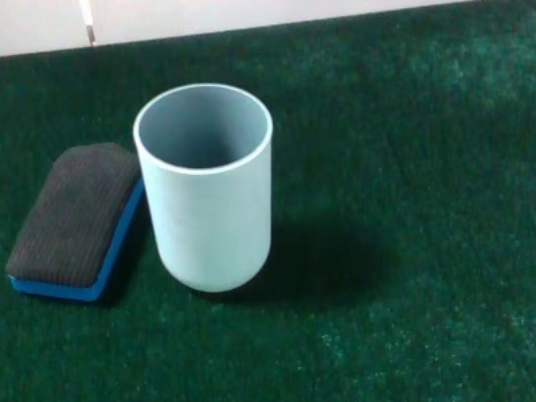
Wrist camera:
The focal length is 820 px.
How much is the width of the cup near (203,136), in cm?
6.7 cm

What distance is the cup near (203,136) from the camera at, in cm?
46.8 cm

